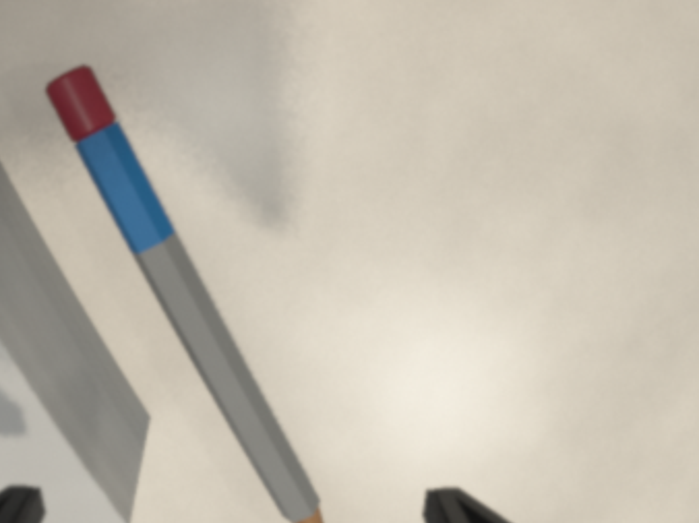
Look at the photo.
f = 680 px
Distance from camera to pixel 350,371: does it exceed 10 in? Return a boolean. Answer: False
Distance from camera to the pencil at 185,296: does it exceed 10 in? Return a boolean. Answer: False
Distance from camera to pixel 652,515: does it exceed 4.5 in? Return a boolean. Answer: True
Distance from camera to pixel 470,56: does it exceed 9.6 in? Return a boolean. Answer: False
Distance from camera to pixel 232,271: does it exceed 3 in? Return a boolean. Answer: True
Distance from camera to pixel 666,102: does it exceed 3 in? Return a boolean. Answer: True
